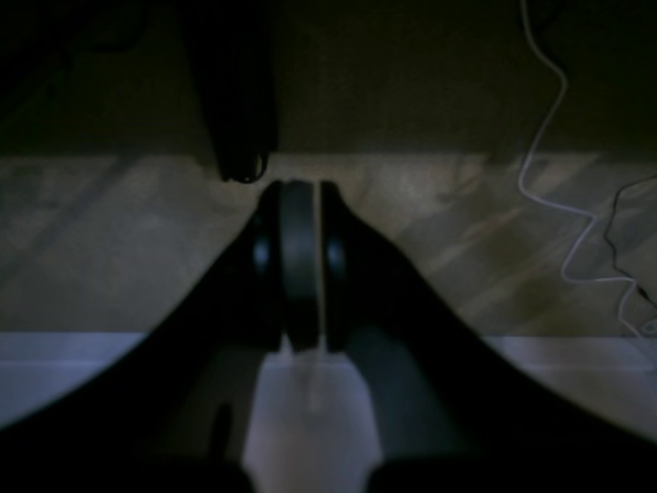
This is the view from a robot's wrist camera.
- i need the depth for point (147, 227)
Give it in centimetres.
- around 78.6 cm
- What is the distance between point (281, 169) and point (147, 227), measured point to point, in centimetres?
- around 30.5 cm
- Find the distance between point (405, 110) and the camera. Give it in centimetres.
- around 63.5 cm
- I'd like the distance from the camera to point (297, 133). Give it in centimetres.
- around 65.3 cm
- Which has the larger depth value, point (278, 474) or point (281, 169)?
- point (278, 474)
- what depth is point (627, 251) at
Give it in centimetres.
- around 90.4 cm
- Let me know the depth of point (397, 209). Give it in centimetres.
- around 78.2 cm
